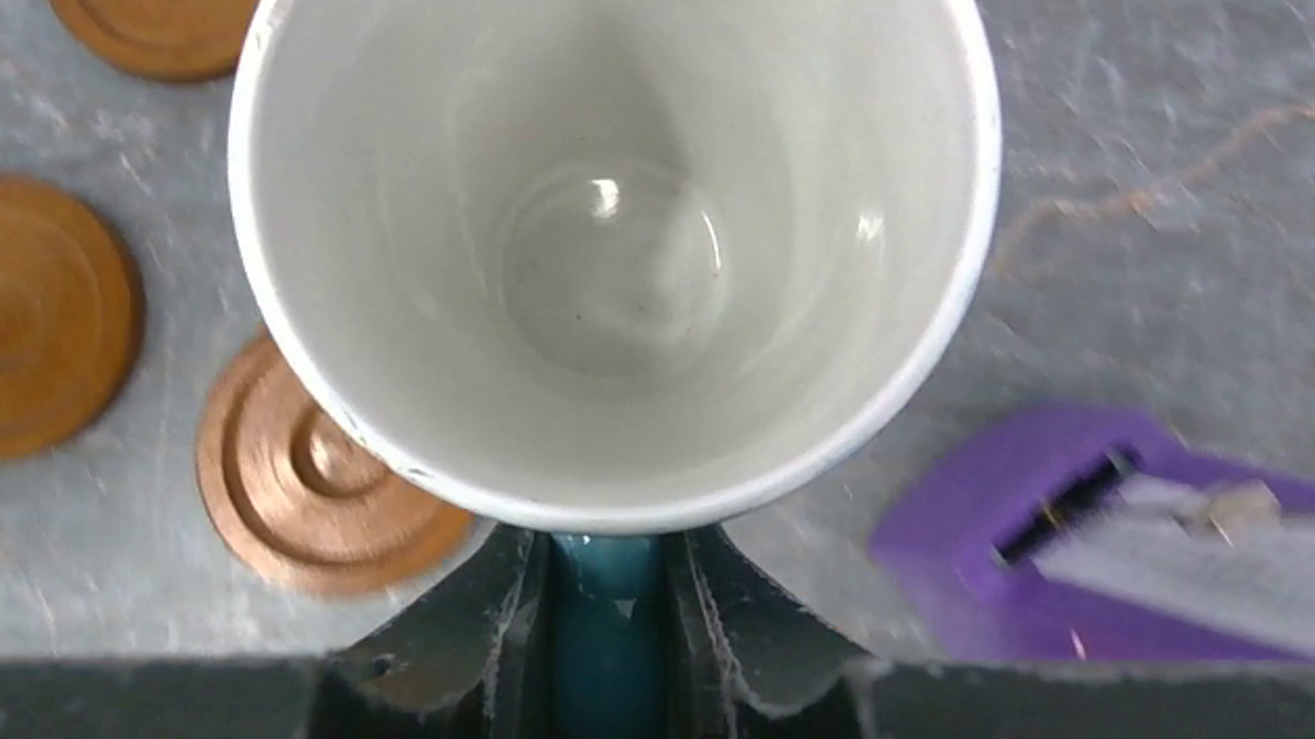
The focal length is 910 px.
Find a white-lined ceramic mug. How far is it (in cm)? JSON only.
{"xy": [616, 135], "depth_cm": 13.7}
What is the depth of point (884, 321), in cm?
9.5
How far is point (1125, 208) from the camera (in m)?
0.355
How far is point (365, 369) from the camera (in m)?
0.097
